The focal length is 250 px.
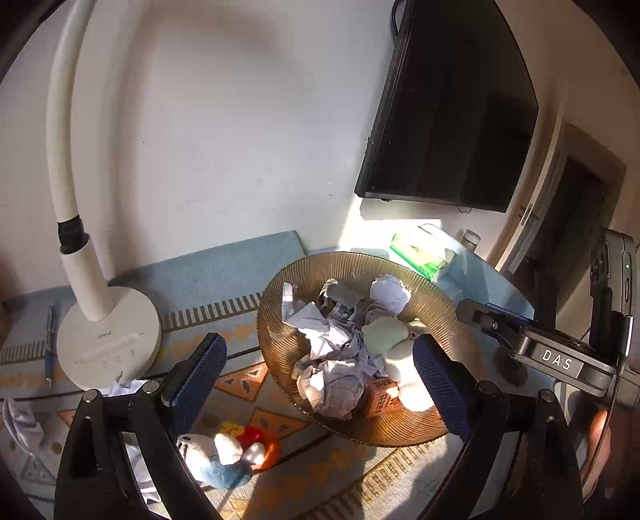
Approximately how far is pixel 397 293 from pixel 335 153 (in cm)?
24.5

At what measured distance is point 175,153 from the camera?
0.799 ft

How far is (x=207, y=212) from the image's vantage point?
1.052 ft

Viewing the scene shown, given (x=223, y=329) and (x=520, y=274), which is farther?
(x=520, y=274)

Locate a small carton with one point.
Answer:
(385, 396)

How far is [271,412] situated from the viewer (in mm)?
218

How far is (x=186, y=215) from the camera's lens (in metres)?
0.303

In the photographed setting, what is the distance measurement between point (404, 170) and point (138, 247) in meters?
0.403

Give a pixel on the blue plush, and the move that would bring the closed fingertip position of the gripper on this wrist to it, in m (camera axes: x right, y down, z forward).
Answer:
[224,460], offset (-0.061, 0.092, -0.014)

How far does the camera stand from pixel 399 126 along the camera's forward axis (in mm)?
274

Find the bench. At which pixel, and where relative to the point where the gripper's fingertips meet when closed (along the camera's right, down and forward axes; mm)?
(240, 276), offset (-116, -21, 230)

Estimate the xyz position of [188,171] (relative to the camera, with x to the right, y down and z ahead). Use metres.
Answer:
(-0.165, -0.123, 0.268)

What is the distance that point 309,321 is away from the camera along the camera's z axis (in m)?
0.266

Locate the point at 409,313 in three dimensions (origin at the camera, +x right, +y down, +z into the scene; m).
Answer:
(0.140, 0.069, 0.350)

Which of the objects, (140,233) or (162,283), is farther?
(162,283)

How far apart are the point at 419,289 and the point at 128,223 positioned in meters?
0.426

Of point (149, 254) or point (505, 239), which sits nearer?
point (149, 254)

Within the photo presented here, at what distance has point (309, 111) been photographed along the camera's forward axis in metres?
0.307

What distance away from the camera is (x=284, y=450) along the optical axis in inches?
7.35

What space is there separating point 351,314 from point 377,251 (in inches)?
12.05
